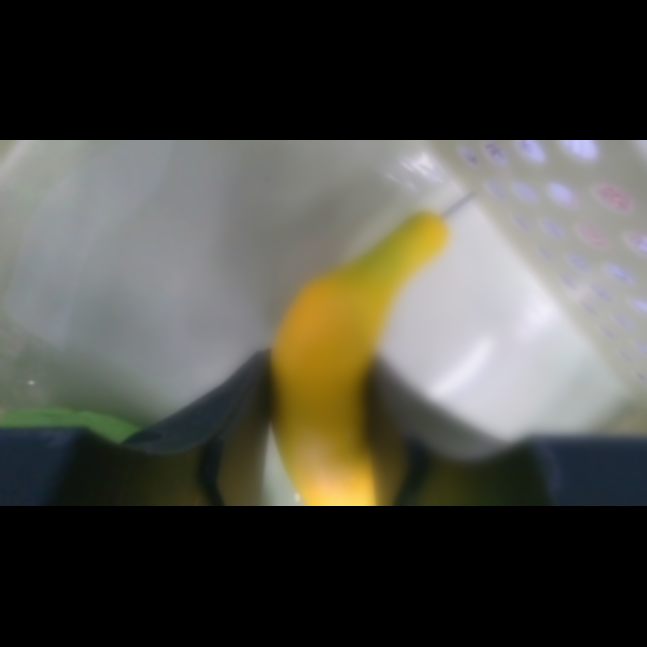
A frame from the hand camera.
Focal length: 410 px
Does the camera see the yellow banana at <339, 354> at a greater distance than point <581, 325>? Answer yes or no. no
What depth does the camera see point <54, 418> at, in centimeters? roughly 16.0 centimetres
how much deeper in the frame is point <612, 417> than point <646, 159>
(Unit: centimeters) roughly 12.1 centimetres
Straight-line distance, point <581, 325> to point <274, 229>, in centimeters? roughly 13.1 centimetres
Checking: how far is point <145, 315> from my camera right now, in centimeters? roughly 15.4 centimetres
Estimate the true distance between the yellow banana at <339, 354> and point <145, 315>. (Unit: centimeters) roughly 8.1 centimetres
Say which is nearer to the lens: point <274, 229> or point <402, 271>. point <402, 271>
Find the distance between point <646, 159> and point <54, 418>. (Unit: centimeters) roughly 19.9 centimetres
